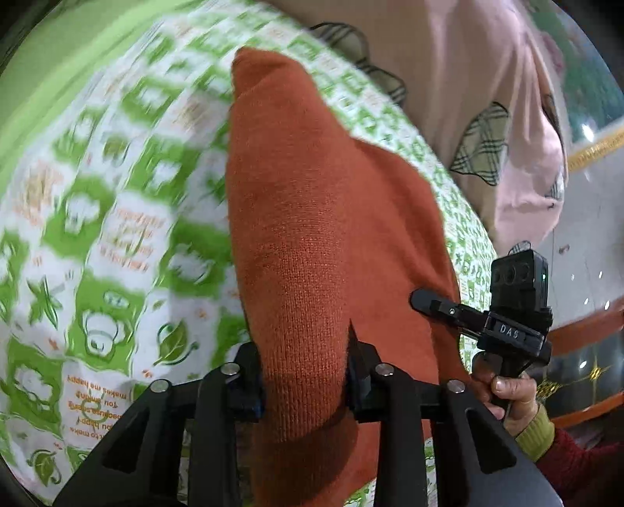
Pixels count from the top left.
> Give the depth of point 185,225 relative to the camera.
It's roughly 13.3 cm from the lens.
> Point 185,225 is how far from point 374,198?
It comes to 14.1 cm.
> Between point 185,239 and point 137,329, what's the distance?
6.0 cm or so.
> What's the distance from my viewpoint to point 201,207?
About 14.2 cm.
